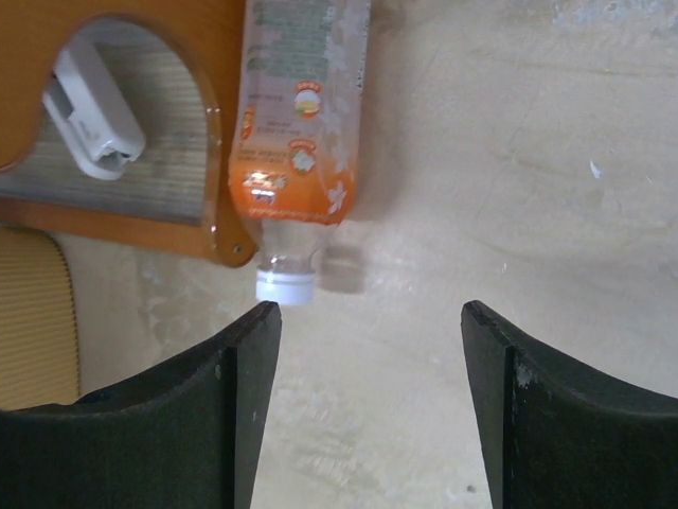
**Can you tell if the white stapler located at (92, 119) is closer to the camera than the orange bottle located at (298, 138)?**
no

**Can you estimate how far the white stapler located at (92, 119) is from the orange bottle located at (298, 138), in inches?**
About 6.2in, straight-line.

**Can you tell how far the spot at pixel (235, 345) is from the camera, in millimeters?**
The depth is 103mm.

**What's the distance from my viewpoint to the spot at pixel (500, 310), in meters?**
It's 0.227m away.

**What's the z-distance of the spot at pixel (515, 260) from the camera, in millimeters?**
It's roughly 222mm from the lens.

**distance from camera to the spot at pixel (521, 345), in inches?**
The spot at pixel (521, 345) sits about 3.9in away.

